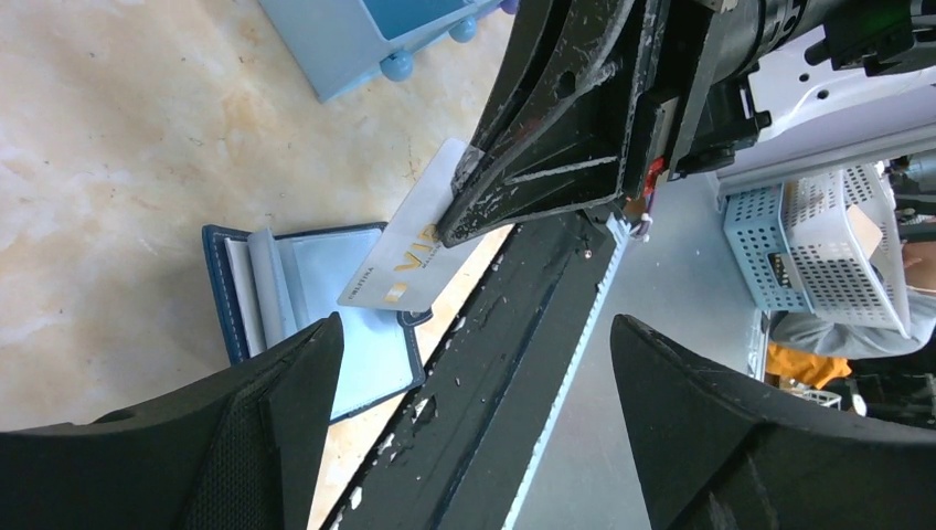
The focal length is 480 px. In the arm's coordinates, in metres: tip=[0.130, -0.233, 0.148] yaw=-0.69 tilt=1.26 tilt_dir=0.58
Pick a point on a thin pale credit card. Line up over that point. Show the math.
Thin pale credit card: pixel (404, 275)
Going straight down, the gripper lands at: (291, 353)
Gap right in the picture ≈ 0.016 m
Gap up in the picture ≈ 0.031 m
Picture right, in the arm's axes = (cos(yaw), sin(yaw)) = (cos(-0.69), sin(-0.69)) = (0.771, -0.637)
Picture up, in the arm's axes = (-sin(yaw), cos(yaw)) = (0.637, 0.771)
Move = gap right × picture right + gap up × picture up = 0.016 × (0.771, -0.637) + 0.031 × (0.637, 0.771) = (0.032, 0.014) m
New position = tip + move = (0.130, -0.233) + (0.032, 0.014) = (0.162, -0.219) m
Length of the move = √(0.032² + 0.014²) = 0.035 m
Already lined up (within 0.02 m)? 0.035 ≥ 0.02, so no
